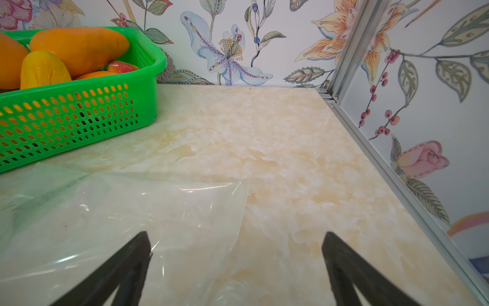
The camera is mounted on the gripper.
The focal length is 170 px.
**What's the distance from the claw tips to the green basket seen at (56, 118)? Tell me briefly.**
My estimate: 25.4cm.

**What's the distance from the claw tips to the yellow mango seen at (43, 70)? Tell me briefly.**
My estimate: 31.9cm.

**What's the distance from the claw tips to the large orange mango seen at (85, 47)? Tell me briefly.**
My estimate: 37.7cm.

